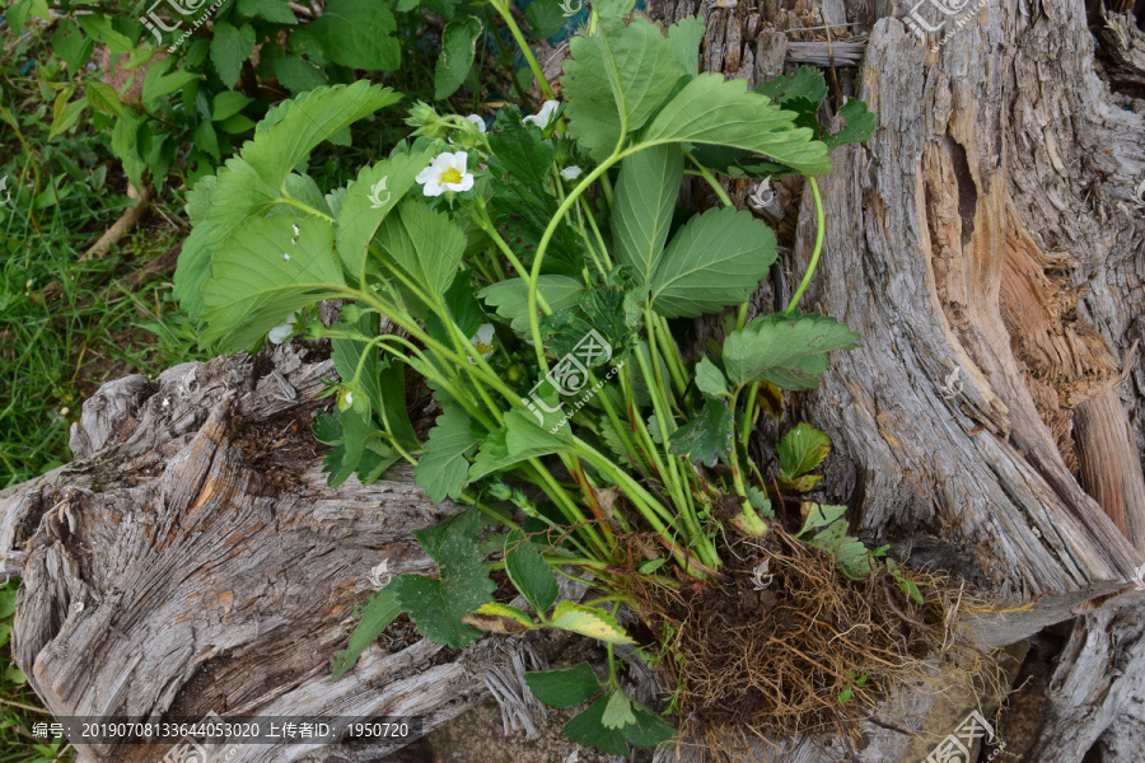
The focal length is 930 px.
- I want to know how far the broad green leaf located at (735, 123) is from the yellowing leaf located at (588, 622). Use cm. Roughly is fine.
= 25
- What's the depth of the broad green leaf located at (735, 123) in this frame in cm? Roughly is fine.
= 42
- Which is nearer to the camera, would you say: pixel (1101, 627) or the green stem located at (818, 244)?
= green stem located at (818, 244)
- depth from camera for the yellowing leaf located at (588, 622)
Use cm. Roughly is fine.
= 46
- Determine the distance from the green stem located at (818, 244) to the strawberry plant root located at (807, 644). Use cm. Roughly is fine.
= 21
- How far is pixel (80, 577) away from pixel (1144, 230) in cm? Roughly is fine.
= 66
